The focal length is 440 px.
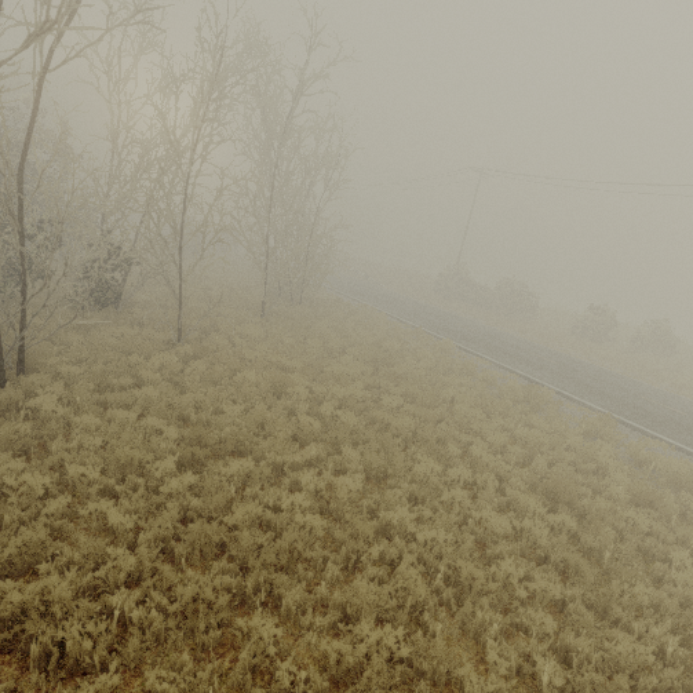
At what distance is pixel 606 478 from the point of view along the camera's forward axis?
396 inches

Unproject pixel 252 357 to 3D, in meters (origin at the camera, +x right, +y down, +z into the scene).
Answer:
(-2.99, 0.37, 14.35)

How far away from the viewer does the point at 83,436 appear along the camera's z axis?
28.0ft

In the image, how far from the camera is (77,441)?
8396 millimetres

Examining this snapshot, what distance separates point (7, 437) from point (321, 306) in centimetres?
1970

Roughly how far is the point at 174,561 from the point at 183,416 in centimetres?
437

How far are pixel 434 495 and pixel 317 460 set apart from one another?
2.55m

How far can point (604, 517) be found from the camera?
8.48 meters

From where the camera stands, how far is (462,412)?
1202 centimetres

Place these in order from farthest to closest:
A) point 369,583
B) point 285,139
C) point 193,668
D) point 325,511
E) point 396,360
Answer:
1. point 285,139
2. point 396,360
3. point 325,511
4. point 369,583
5. point 193,668

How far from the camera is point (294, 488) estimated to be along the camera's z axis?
8452 mm

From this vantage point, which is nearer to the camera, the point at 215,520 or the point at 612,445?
the point at 215,520

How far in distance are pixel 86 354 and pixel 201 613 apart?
924 cm

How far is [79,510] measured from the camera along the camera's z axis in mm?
6399

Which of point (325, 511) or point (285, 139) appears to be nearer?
point (325, 511)

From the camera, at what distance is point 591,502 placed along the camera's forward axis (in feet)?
28.7

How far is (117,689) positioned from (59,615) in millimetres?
964

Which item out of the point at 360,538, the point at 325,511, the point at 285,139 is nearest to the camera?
the point at 360,538

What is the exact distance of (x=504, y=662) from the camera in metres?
5.15

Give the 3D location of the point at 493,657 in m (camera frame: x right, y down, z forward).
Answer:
(1.77, 3.73, 5.15)
